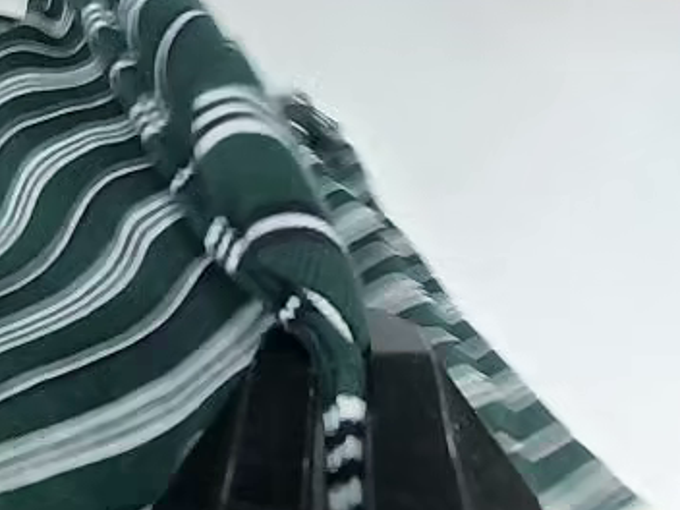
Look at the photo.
Question: If I'm looking through this camera, how far away is the surface at (418, 194)?
Answer: The surface at (418, 194) sits about 276 mm away.

Question: Depth to the surface at (292, 284), please.
Answer: The surface at (292, 284) sits about 79 mm away.

Question: How far is the surface at (518, 437) from me, looking through this camera?
Answer: About 175 mm from the camera.

Question: What's the front-to-back distance from the surface at (255, 263) to the surface at (462, 337), relative to the camera?
Answer: About 124 mm.

Question: distance the surface at (518, 385) and the surface at (418, 194)
Answer: Just about 111 mm.

Question: What distance is there between the surface at (462, 337) and the surface at (255, 263)?
Answer: Estimated: 139 mm.

Question: how far is the surface at (518, 437) from the surface at (609, 379) in real life
Answer: That's roughly 51 mm.

